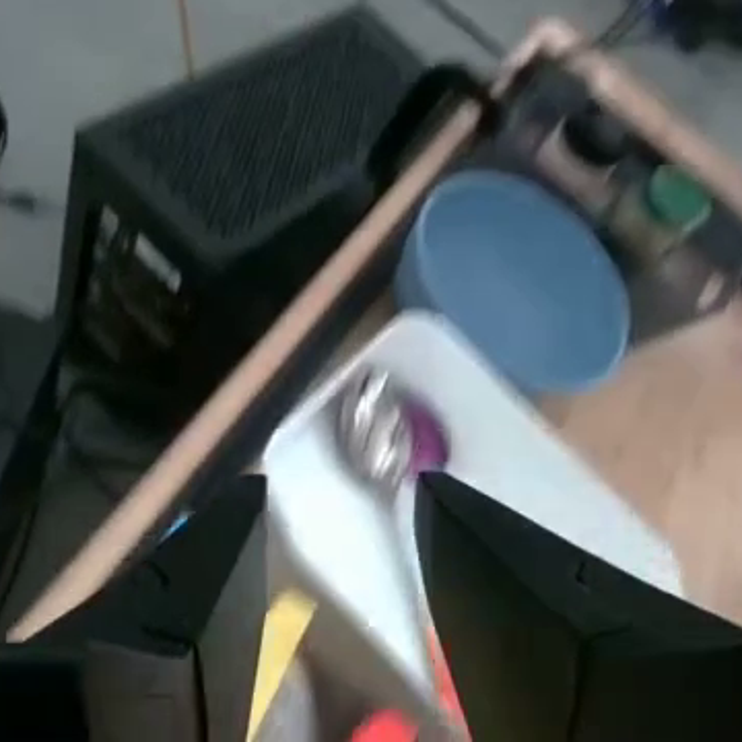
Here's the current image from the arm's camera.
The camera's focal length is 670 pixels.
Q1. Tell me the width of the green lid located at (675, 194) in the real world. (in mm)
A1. About 41mm.

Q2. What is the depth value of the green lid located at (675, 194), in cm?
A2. About 42.4cm.

